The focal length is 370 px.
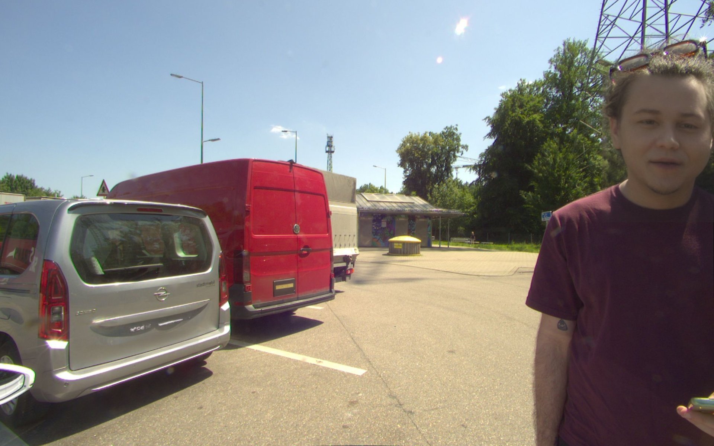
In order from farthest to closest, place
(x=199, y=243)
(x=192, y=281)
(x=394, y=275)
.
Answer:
(x=394, y=275), (x=199, y=243), (x=192, y=281)

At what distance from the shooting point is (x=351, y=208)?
370 inches

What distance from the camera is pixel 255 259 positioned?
4.95m

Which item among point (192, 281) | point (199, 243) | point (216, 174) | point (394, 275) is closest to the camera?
point (192, 281)

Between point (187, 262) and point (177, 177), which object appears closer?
point (187, 262)

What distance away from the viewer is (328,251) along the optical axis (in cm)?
614

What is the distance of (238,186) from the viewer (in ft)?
16.4

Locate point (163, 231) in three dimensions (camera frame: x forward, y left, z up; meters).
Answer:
(4.15, 2.21, -0.02)

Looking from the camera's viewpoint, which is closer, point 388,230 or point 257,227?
point 257,227

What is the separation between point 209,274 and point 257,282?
1193 mm

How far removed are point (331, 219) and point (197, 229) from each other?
2674 mm

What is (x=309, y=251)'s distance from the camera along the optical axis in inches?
226

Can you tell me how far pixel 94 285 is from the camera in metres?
2.98

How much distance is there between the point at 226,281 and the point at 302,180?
232 centimetres

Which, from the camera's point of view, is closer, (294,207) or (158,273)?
(158,273)

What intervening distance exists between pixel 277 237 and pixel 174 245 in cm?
137

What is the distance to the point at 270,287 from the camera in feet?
16.8

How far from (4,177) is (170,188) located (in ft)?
276

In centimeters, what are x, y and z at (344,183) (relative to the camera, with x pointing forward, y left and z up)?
(918, 32, 111)

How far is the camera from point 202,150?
27.2m

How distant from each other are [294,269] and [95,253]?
2.72 meters

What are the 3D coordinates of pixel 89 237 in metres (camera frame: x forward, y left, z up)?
(3.09, 2.27, -0.06)

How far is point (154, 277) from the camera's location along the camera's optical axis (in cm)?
326
